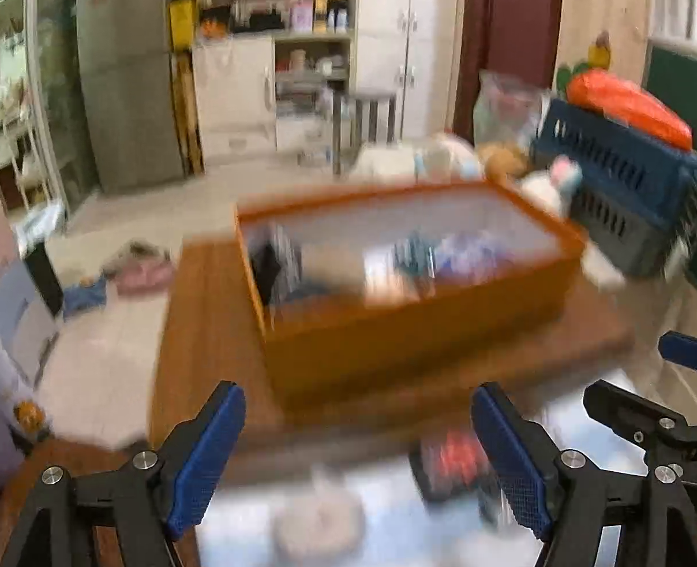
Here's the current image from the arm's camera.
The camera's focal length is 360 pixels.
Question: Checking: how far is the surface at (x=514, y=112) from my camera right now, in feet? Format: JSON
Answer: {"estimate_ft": 3}

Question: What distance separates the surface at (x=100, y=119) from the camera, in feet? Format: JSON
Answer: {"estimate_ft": 5}

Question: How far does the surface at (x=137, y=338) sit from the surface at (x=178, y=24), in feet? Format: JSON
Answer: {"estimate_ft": 5}

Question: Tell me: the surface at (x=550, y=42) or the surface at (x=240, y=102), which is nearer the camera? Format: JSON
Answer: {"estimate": "surface at (x=550, y=42)"}

